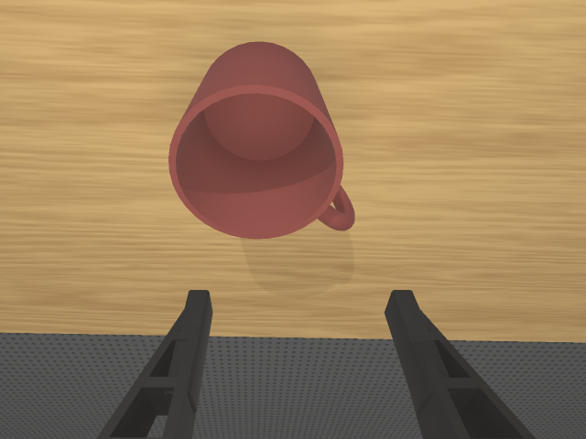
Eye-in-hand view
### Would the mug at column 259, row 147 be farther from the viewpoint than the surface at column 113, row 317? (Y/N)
N.

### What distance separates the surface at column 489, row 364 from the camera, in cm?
Somewhere near 224.8 cm.

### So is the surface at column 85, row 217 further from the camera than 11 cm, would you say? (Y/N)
Y.

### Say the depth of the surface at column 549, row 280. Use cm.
Looks like 32.2 cm.

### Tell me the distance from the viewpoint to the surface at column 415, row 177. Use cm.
About 24.2 cm from the camera.

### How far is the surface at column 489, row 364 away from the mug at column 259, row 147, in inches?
My estimate is 102.5 in.

